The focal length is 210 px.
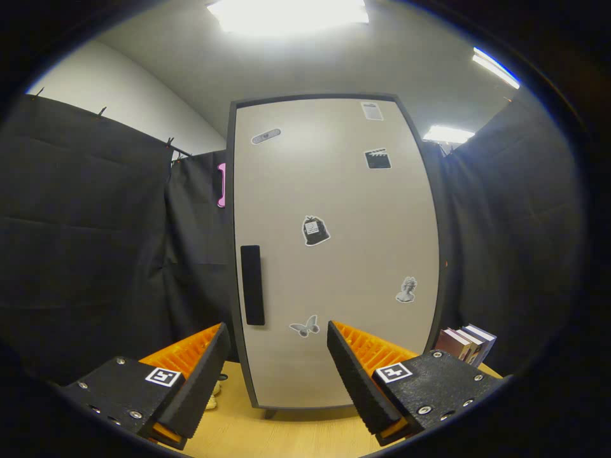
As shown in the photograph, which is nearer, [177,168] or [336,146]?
[336,146]

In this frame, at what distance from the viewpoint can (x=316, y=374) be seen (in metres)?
0.283

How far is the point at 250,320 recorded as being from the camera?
0.959 ft

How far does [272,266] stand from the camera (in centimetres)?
31.2

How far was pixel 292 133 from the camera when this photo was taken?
0.339 m

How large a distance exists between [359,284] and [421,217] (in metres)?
0.169

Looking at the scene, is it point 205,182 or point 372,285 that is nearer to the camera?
point 372,285

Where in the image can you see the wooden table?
(280, 436)

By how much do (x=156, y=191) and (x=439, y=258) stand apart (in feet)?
4.418

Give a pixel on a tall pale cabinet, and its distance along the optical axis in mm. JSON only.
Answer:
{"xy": [335, 254], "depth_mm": 313}

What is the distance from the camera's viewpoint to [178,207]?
1.034 m

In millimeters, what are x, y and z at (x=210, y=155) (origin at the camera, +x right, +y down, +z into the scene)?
(-588, -542, 1120)

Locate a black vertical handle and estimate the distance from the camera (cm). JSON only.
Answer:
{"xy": [252, 285], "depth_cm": 29.8}

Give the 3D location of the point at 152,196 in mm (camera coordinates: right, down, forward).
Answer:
(-881, -223, 936)

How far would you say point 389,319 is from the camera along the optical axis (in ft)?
0.974

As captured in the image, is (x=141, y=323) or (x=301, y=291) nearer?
(x=301, y=291)

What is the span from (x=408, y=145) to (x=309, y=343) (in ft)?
1.476

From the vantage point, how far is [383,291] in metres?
0.304

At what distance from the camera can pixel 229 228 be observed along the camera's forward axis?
12.53 inches

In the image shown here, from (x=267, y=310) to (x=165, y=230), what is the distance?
3.419 ft
